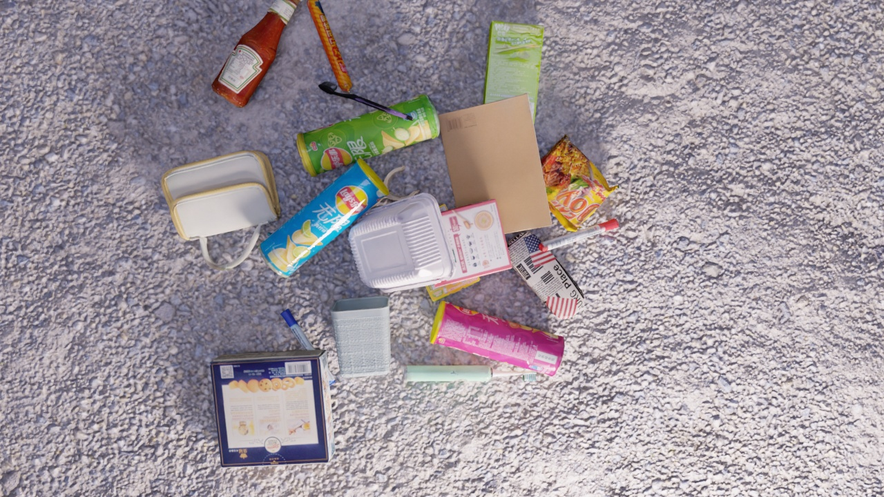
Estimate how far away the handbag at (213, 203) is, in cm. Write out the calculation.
Opposite edges: (211, 158), (236, 266)
Real span across the view: about 17.6 cm
Apparent span = sqrt((236 - 211)^2 + (266 - 158)^2) = 111 px
Focal length: about 630 px
Distance from the camera = focal length * real span / apparent span = 630 * 17.6 / 111 = 99.9 cm
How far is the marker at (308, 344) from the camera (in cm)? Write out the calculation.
Opposite edges: (284, 310), (333, 384)
Real span across the view: about 14.6 cm
Apparent span = sqrt((333 - 284)^2 + (384 - 310)^2) = 89 px
Distance from the camera = focal length * real span / apparent span = 630 * 14.6 / 89 = 103.3 cm
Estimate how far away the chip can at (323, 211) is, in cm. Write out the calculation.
Opposite edges: (268, 264), (376, 173)
Real span across the view: about 21.9 cm
Apparent span = sqrt((376 - 268)^2 + (264 - 173)^2) = 141 px
Distance from the camera = focal length * real span / apparent span = 630 * 21.9 / 141 = 97.9 cm
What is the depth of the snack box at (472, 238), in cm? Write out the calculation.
Opposite edges: (433, 284), (511, 265)
Real span across the view: about 12.5 cm
Apparent span = sqrt((511 - 433)^2 + (284 - 265)^2) = 80 px
Distance from the camera = focal length * real span / apparent span = 630 * 12.5 / 80 = 98.4 cm
